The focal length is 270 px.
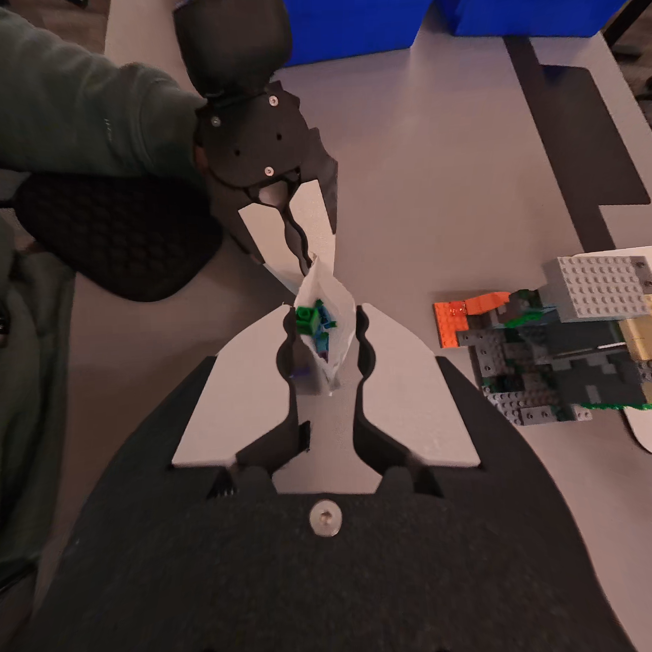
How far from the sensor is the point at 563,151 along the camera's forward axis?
379mm

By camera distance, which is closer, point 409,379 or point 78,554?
point 78,554

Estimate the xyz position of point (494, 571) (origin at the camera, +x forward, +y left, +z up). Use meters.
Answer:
(0.043, -0.027, -0.039)

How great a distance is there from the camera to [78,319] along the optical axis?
0.244 meters

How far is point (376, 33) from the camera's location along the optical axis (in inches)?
14.04

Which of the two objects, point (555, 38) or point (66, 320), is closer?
point (66, 320)

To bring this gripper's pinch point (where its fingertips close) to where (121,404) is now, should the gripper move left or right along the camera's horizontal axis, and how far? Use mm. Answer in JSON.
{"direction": "left", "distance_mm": 172}

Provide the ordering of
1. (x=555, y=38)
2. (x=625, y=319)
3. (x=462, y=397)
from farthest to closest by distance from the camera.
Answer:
(x=555, y=38)
(x=625, y=319)
(x=462, y=397)

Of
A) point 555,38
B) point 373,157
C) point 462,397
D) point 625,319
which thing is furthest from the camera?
point 555,38

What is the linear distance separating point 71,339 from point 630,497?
0.537m

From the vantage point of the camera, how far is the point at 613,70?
44.2 centimetres

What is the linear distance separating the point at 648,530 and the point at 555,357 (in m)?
0.174

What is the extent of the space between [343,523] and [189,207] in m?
0.299

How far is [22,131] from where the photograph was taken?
23.2 centimetres

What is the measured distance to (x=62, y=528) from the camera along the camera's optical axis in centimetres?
20.3

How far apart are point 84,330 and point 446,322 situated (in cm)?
34.1

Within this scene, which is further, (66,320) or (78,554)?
(66,320)

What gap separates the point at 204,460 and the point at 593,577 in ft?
0.248

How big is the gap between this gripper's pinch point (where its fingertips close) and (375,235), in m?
0.195

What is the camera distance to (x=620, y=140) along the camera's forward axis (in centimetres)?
39.9

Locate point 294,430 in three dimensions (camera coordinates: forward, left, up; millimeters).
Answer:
(74, 8, -28)

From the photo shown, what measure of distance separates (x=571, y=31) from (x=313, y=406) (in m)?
0.711

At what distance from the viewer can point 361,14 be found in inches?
12.94

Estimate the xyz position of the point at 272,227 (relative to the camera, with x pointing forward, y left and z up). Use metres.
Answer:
(0.201, 0.039, 0.073)

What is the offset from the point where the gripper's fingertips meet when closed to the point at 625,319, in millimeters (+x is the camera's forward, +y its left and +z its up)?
(68, -231, -4)

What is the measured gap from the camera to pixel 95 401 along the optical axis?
0.228 meters

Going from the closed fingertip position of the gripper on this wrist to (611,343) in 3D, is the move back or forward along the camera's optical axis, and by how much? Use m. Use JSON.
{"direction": "forward", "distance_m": 0.085}
